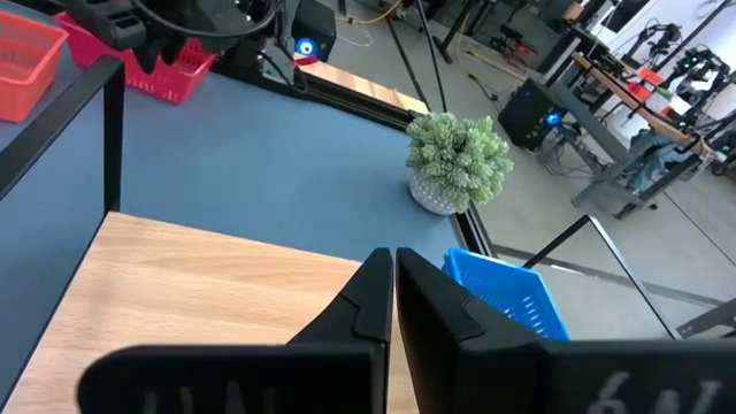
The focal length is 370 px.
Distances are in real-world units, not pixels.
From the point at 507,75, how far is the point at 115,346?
5227 millimetres

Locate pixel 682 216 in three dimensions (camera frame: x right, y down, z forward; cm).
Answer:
(320.7, 10.8, 377.1)

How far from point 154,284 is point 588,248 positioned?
2.926 metres

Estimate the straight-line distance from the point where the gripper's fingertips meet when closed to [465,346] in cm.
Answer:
5.1

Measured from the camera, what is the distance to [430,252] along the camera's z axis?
49.5 cm

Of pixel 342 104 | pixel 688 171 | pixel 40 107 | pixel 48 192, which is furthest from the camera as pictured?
pixel 688 171

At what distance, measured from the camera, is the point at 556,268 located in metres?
2.295

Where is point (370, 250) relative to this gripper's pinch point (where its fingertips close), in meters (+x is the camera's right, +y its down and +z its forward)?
(-0.006, 0.034, 0.342)

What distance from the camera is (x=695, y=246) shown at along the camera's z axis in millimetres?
3403

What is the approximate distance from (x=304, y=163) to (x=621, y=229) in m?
3.285

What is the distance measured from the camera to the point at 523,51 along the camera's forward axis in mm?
4460

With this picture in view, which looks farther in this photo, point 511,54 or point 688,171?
point 511,54

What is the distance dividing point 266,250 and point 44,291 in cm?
16.1

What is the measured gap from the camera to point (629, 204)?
313.8cm

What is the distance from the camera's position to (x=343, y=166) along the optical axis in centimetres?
54.3

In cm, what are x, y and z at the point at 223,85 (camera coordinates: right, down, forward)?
(-21.3, -17.8, 55.2)

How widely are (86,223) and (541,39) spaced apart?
503.4cm

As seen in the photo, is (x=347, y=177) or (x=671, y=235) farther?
(x=671, y=235)

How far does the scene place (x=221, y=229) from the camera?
0.379 metres

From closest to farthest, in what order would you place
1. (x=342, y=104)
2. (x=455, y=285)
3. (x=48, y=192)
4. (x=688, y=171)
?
(x=455, y=285) → (x=48, y=192) → (x=342, y=104) → (x=688, y=171)

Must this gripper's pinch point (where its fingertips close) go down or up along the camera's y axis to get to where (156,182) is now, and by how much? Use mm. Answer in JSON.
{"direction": "up", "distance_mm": 43}

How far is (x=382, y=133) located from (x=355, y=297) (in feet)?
1.989

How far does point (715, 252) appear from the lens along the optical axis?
3508 millimetres

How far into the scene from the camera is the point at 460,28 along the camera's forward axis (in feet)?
14.790

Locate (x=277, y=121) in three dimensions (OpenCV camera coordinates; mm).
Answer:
(-132, -125, 550)

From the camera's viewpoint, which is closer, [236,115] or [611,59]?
[236,115]

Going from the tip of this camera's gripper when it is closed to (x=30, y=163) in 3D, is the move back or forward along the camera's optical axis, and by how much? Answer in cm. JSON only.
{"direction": "forward", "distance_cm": 2.9}
